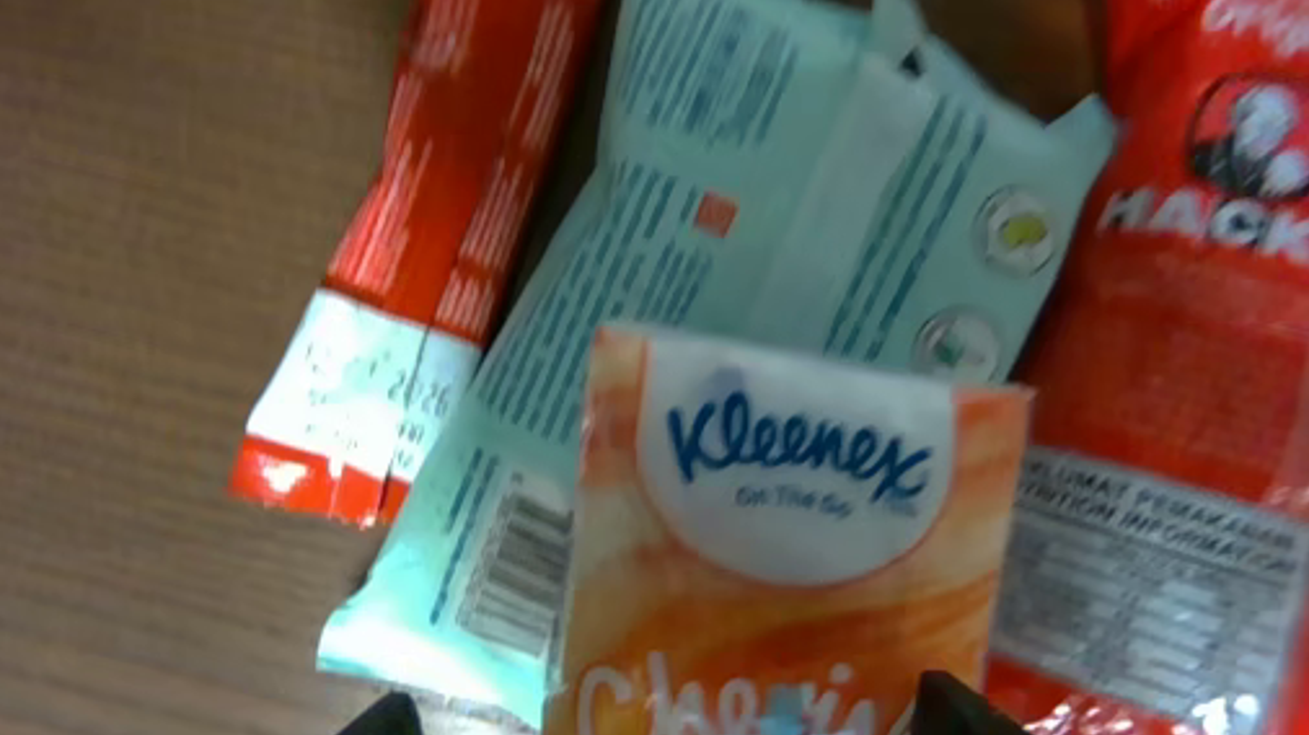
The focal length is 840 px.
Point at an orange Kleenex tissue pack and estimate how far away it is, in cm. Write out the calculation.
Position in the image: (798, 480)
Edges: (567, 621), (978, 674)
Apparent size = sqrt((978 - 567)^2 + (674 - 621)^2) = 414 px
Actual size: about 4.8 cm
Depth = focal length * actual size / apparent size = 840 * 4.8 / 414 = 9.7 cm
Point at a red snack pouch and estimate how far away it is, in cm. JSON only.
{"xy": [1230, 335], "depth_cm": 11.3}
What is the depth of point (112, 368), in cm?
14.3
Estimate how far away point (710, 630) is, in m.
0.092
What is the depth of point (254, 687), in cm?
14.3
